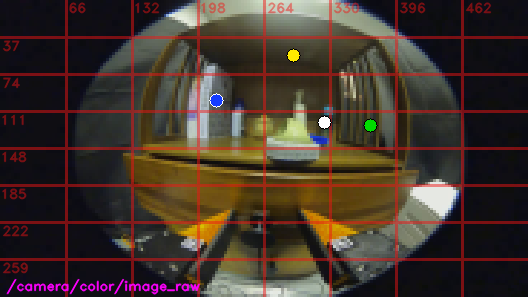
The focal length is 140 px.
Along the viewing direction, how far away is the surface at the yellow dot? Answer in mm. 362
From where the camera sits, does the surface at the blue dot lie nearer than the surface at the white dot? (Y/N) Y
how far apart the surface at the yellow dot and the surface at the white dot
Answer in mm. 311
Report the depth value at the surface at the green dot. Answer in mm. 281
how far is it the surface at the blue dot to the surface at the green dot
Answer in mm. 430
